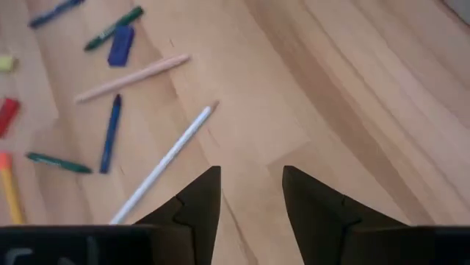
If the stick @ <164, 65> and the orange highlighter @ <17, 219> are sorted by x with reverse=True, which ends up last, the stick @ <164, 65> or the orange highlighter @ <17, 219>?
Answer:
the orange highlighter
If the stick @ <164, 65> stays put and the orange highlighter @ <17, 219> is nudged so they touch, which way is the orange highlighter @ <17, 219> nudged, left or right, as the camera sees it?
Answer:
right
